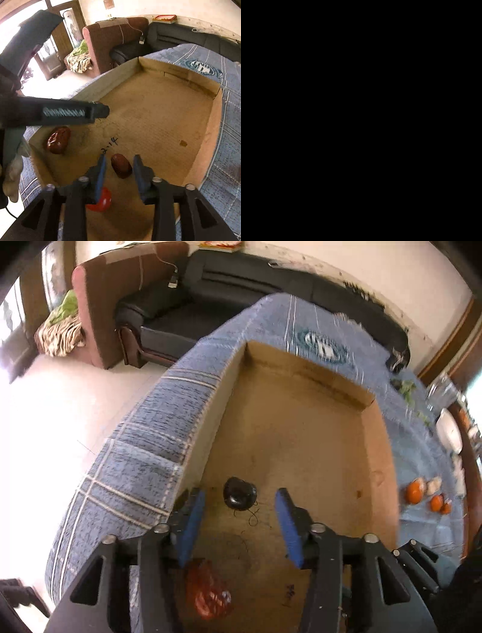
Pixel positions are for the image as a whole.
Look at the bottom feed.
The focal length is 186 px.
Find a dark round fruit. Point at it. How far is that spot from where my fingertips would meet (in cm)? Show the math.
Where the fingertips would meet: pixel (240, 492), depth ≈ 13.1 cm
Dark round fruit: pixel (240, 497), depth ≈ 13.0 cm
Ahead = object depth - fingertip depth = 13.0 - 13.1 = -0.1 cm
Right of the fingertips ≈ 0.0 cm
Down from the fingertips ≈ 0.4 cm
Distance = √(ahead² + right² + down²) = √((-0.1)² + 0.0² + 0.4²) = 0.4 cm
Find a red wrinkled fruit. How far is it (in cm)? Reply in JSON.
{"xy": [208, 593], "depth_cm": 8.5}
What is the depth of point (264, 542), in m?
0.131
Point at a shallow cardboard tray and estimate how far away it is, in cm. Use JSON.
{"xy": [373, 433], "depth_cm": 20.4}
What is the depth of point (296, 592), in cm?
11.3
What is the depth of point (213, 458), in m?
0.157
